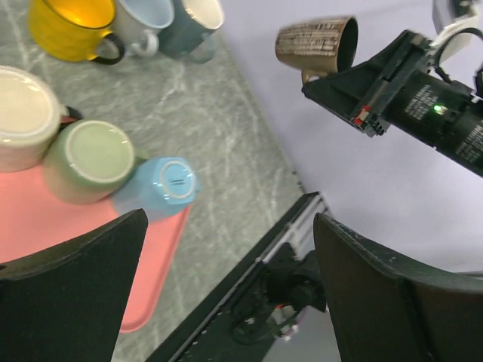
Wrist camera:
Q: What is the depth gap between the gripper fingertips and the green mug at (x=93, y=157), along the approach direction only?
Options: 0.136 m | 0.212 m
A: 0.136 m
Q: How far ahead of the fingertips, along the approach axis, is the light blue ceramic mug at (x=161, y=188)?
Options: 0.126 m | 0.068 m | 0.236 m | 0.441 m
A: 0.126 m
Q: Where does the light blue ceramic mug at (x=161, y=188) sit laterally compared with the fingertips?
Options: right: 0.085 m | left: 0.085 m
A: left: 0.085 m
Q: What depth does the camera see the pink tray at (x=38, y=222) at?
Options: 0.340 m | 0.178 m
A: 0.340 m
